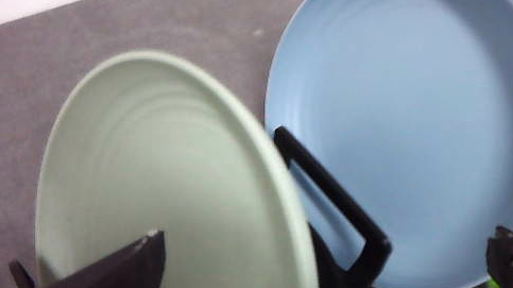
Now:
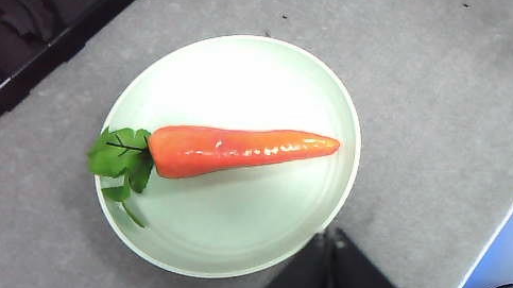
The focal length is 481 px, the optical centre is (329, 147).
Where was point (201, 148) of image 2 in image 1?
out of view
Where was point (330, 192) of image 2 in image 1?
out of view
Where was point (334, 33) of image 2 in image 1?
out of view
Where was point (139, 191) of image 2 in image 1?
out of view
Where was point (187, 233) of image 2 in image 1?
out of view
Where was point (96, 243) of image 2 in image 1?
out of view
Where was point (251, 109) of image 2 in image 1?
out of view
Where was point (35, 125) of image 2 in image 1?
out of view
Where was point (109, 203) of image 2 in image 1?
out of view
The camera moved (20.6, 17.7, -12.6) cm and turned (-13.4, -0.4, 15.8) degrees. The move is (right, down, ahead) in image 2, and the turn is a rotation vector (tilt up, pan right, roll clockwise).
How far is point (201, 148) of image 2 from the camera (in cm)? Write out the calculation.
Same point in image 1: out of view, so can't triangulate
Depth ≈ 36.2 cm
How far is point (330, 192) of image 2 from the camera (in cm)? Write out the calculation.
Same point in image 1: out of view, so can't triangulate
Depth ≈ 36.5 cm
